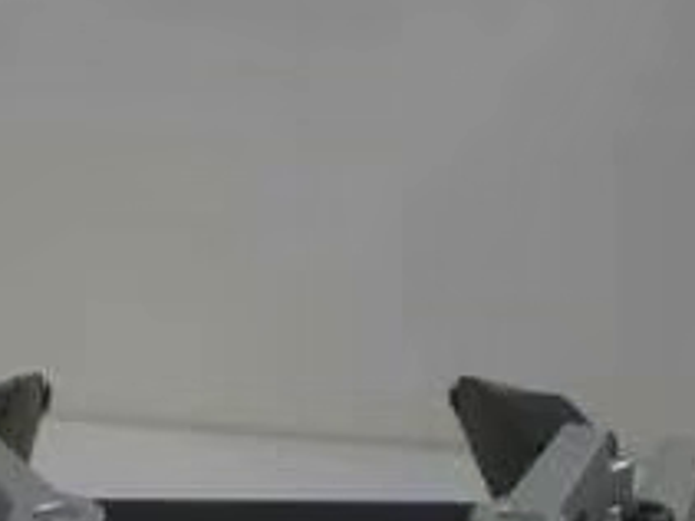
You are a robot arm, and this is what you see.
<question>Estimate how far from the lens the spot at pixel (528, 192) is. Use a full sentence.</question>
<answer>The range from the camera to the spot at pixel (528, 192) is 0.606 m.</answer>
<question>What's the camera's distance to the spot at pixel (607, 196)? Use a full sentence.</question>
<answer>Looking through the camera, the spot at pixel (607, 196) is about 0.604 m away.</answer>
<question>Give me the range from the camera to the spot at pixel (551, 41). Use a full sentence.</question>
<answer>The spot at pixel (551, 41) lies at roughly 0.584 m from the camera.</answer>
